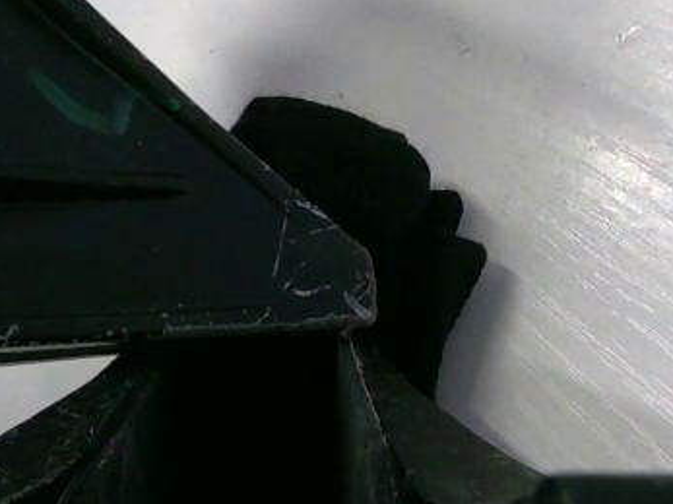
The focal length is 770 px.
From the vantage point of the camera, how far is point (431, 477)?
0.074 meters

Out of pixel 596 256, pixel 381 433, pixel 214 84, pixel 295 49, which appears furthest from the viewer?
pixel 214 84

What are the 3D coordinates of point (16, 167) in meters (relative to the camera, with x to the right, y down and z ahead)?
(-0.043, -0.011, 0.100)

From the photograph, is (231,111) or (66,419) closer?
(66,419)

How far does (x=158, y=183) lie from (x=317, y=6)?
116mm

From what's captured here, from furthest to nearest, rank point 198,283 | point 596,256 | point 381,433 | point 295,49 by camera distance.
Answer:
1. point 295,49
2. point 596,256
3. point 198,283
4. point 381,433

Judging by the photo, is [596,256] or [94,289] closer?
[94,289]

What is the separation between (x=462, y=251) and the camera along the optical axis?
0.466 ft

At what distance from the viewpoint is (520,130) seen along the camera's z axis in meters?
0.153

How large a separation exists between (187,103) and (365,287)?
4.0 cm

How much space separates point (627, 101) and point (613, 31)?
16mm

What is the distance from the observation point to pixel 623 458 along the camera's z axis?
0.401 ft

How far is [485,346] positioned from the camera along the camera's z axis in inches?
5.64

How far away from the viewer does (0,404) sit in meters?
0.252

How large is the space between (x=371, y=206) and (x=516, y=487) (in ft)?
0.251

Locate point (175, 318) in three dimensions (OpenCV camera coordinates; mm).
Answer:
(-23, 9, 107)

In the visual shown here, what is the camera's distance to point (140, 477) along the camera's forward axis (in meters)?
0.106

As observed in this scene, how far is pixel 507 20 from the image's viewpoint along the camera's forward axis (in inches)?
6.43

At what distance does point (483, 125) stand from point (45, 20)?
8.9cm

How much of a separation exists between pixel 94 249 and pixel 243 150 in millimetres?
27

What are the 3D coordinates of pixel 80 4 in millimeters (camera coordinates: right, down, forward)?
(-37, -36, 108)

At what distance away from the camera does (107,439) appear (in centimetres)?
8.8

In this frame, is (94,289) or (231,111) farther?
(231,111)
